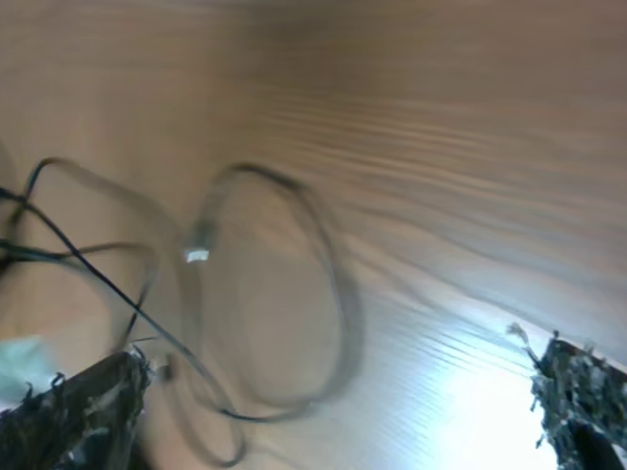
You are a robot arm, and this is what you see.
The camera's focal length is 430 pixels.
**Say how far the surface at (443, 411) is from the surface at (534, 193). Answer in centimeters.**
14.5 cm

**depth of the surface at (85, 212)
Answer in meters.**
0.657 m

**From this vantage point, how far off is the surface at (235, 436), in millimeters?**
433 mm

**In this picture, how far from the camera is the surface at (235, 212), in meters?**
0.391 m

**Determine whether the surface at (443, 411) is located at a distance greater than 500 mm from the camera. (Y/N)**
N

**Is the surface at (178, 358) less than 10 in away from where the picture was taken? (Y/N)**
N

